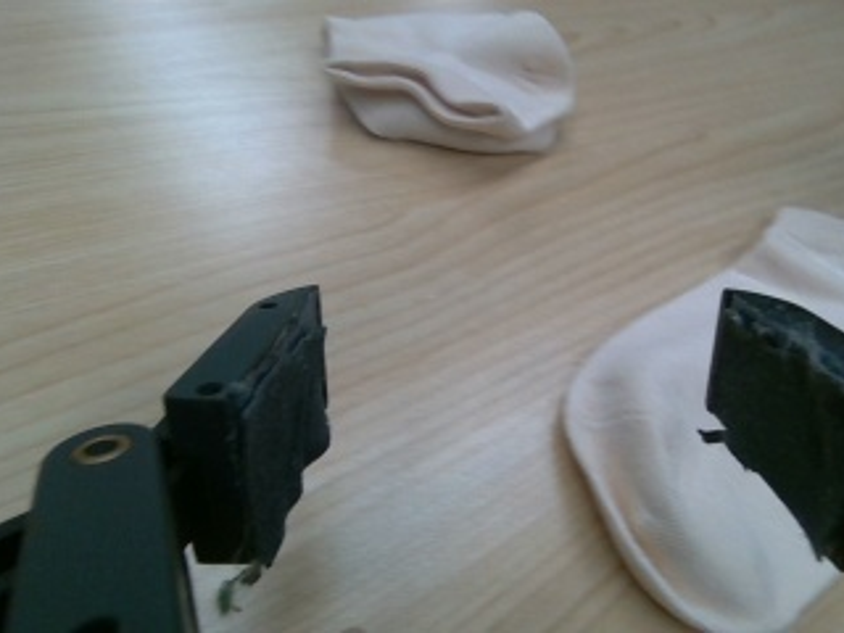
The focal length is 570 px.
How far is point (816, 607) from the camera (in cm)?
12.9
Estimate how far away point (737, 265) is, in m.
0.201
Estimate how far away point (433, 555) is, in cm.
12.0
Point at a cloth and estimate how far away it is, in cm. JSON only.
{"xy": [452, 80], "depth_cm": 20.2}
